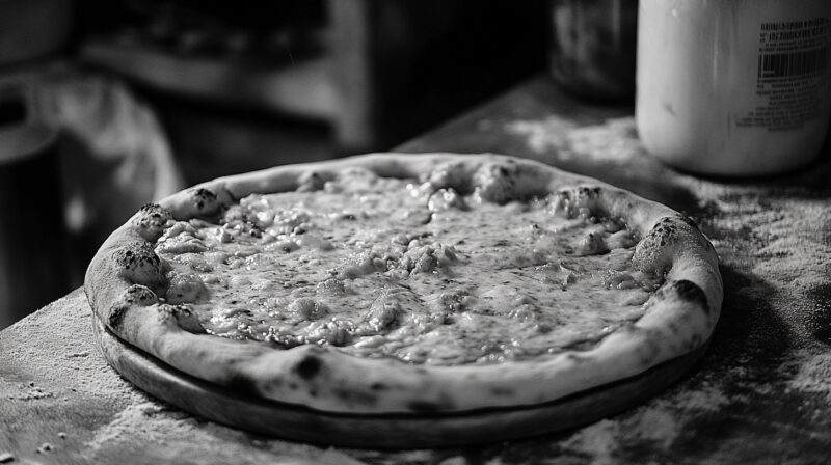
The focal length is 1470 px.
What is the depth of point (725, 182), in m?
0.93
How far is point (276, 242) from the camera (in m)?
0.81
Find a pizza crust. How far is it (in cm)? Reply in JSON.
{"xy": [391, 377], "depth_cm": 66.4}
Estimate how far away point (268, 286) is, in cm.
75.7
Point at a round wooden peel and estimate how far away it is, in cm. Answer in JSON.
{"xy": [383, 426], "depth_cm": 66.5}
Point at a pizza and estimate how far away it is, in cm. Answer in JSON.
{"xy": [406, 283], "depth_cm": 76.3}
